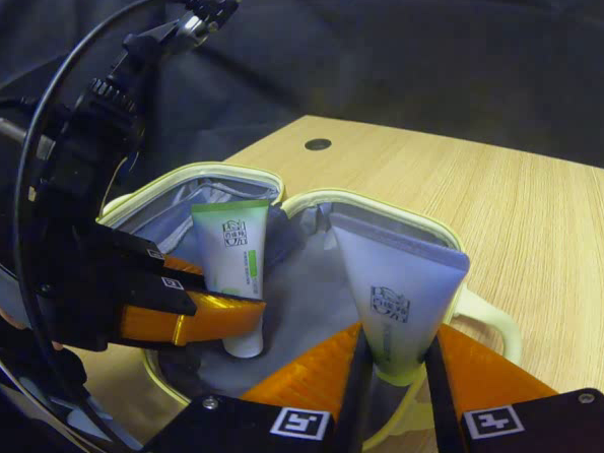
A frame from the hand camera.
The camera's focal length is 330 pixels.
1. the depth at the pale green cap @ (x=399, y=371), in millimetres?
125
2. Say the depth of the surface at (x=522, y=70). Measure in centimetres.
36
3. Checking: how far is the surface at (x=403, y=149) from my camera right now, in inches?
21
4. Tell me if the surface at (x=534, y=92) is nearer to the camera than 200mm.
no
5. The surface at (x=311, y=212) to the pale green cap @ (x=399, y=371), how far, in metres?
0.26
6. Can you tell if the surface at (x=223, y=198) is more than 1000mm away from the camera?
no
